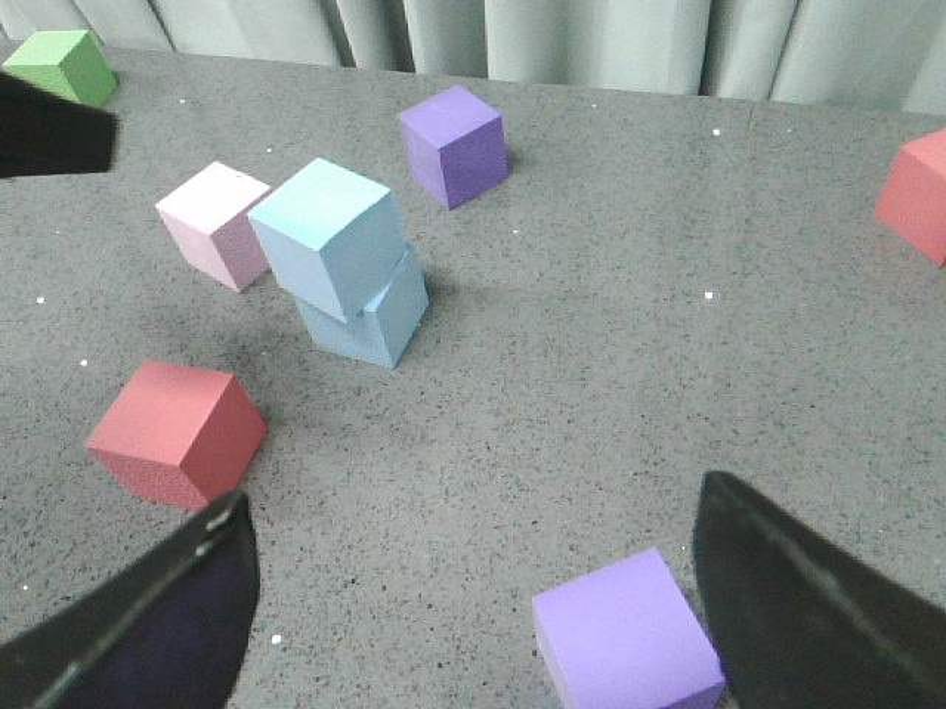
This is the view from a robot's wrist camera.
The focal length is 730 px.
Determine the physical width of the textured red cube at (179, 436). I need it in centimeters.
8.3 cm
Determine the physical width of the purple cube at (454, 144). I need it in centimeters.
8.4 cm
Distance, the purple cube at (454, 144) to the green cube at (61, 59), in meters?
0.407 m
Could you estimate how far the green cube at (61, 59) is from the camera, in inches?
26.7 in
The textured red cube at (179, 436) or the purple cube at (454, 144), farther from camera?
the purple cube
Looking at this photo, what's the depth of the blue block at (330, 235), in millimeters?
391 mm
